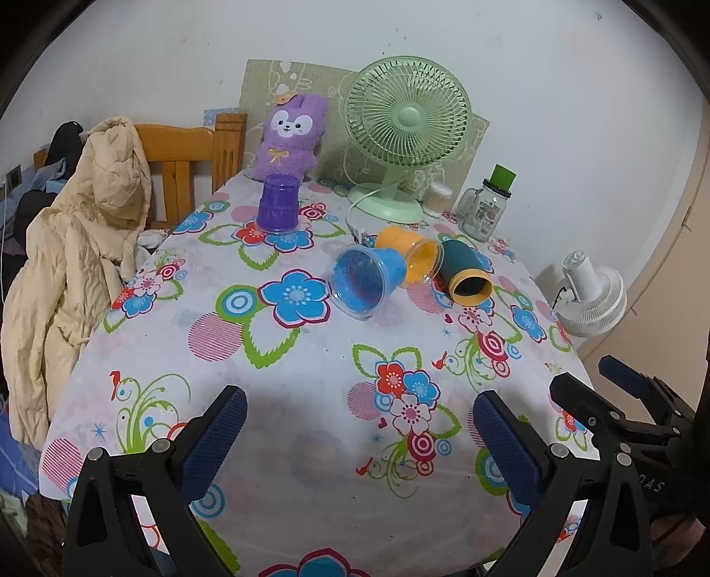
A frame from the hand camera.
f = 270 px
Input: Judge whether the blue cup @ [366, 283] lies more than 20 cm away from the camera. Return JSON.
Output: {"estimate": true}
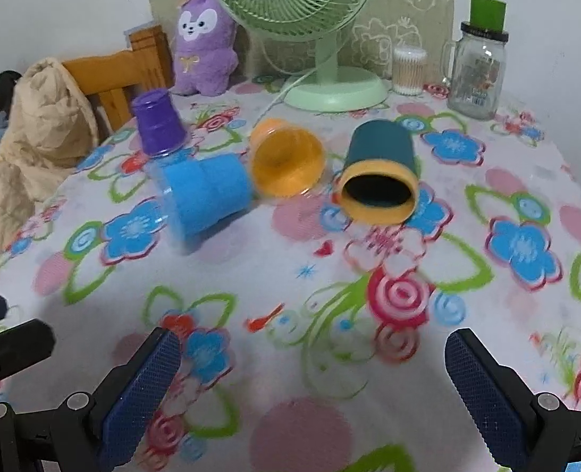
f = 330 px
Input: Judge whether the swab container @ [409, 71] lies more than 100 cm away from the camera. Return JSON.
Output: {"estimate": false}
